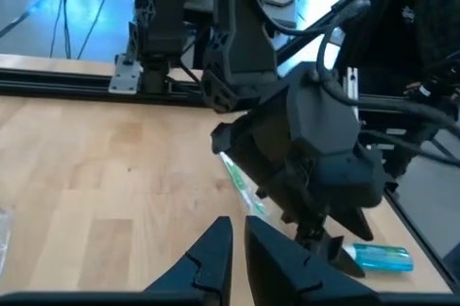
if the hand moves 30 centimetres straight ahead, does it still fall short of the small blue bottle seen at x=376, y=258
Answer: Nope.
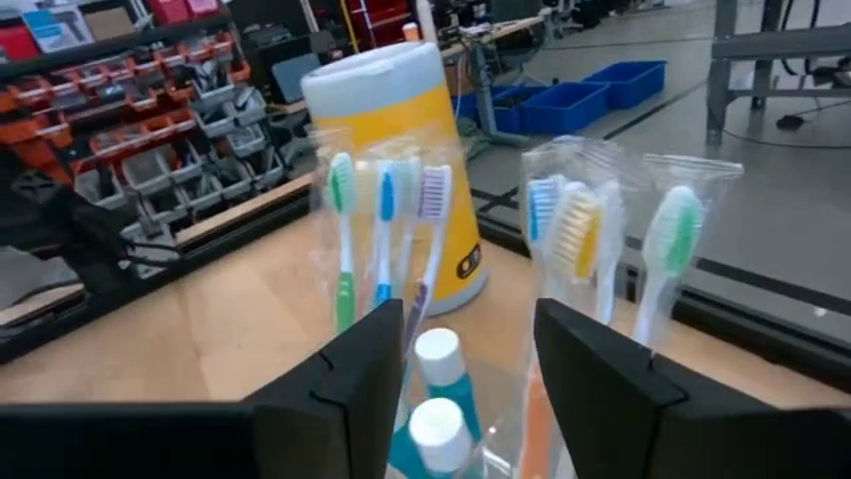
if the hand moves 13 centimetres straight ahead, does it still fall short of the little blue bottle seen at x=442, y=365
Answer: Nope.
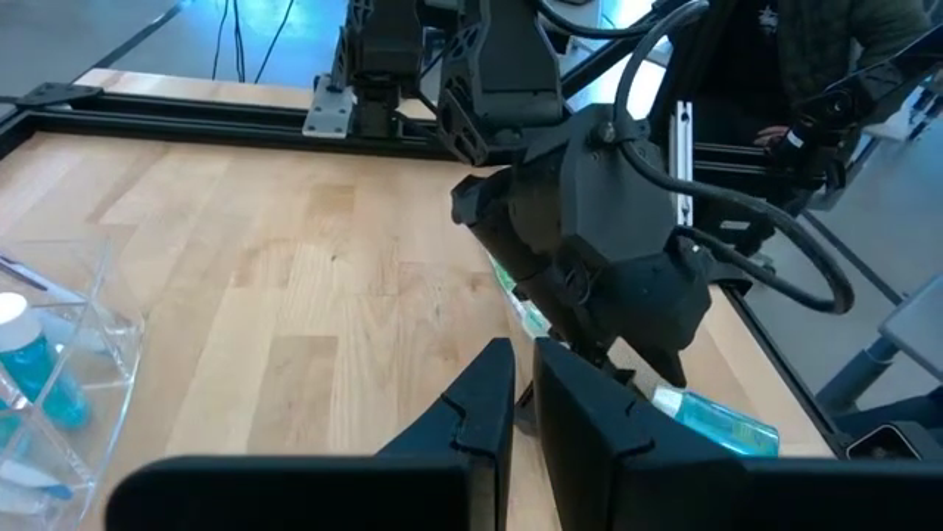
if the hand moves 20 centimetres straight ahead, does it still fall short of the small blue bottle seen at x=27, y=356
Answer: Nope.
